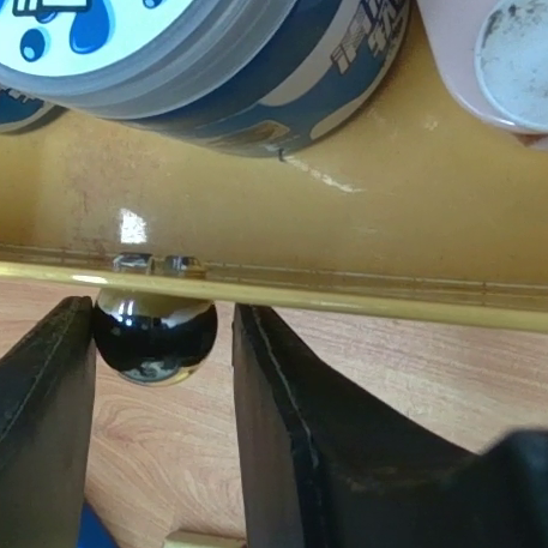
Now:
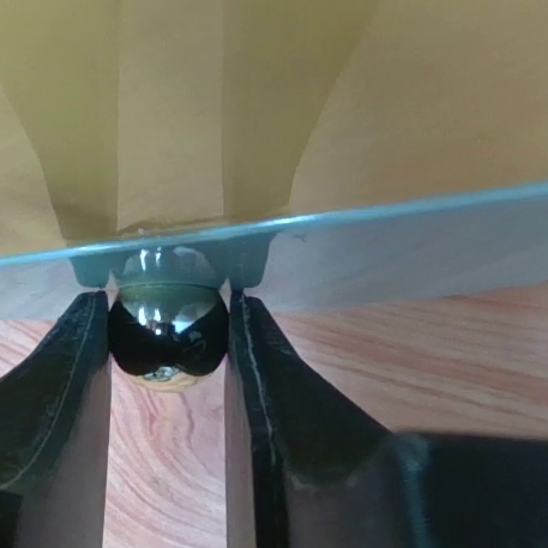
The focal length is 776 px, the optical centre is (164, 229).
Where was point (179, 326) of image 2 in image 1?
moved
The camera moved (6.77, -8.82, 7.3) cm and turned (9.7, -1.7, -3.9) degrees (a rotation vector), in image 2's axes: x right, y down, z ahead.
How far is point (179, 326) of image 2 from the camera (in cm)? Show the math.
In image 1: it moved, so can't triangulate
Depth by eye ≈ 13.5 cm
